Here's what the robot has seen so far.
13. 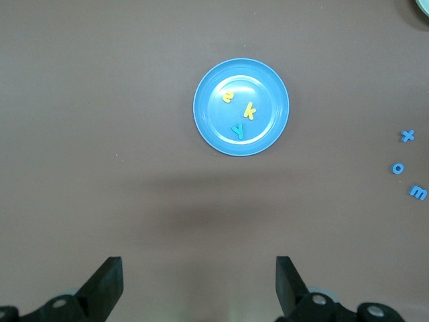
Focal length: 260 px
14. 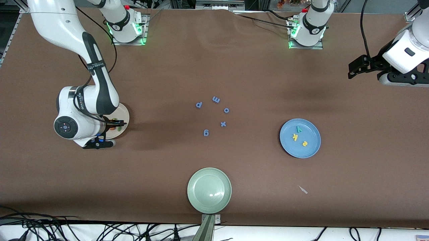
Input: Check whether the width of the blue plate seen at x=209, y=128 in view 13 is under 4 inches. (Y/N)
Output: N.
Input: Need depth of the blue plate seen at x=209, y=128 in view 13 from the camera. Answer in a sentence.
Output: Relative to the camera, the blue plate seen at x=209, y=128 in view 13 sits at a depth of 22 inches.
